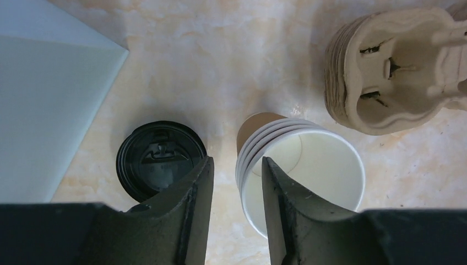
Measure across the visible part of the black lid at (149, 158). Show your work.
Real size ≈ 9.1 cm
Edge pixels: (119, 178), (193, 131)
Apparent size = √((193 − 119)² + (178 − 131)²) = 88 px
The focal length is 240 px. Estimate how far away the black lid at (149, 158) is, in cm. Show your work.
Depth = focal length × real size ÷ apparent size = 240 × 9.1 ÷ 88 = 24.8 cm
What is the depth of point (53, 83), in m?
0.14
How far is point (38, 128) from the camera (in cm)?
15.7
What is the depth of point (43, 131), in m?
0.17
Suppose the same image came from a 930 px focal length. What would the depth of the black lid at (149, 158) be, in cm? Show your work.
Depth = focal length × real size ÷ apparent size = 930 × 9.1 ÷ 88 = 96.2 cm
